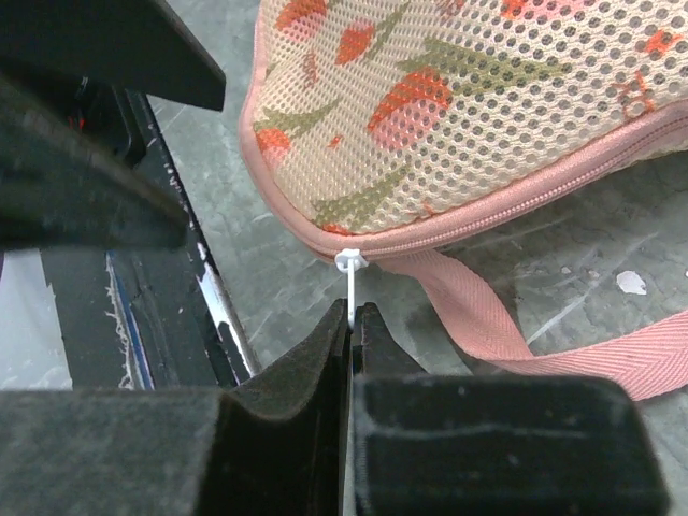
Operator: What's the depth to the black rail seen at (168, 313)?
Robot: 24.3 centimetres
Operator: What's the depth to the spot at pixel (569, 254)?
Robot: 14.2 centimetres
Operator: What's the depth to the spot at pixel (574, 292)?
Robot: 13.9 centimetres
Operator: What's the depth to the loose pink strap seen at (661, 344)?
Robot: 12.1 centimetres
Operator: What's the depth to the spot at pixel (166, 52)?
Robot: 14.8 centimetres
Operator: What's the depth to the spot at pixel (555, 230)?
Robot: 14.6 centimetres
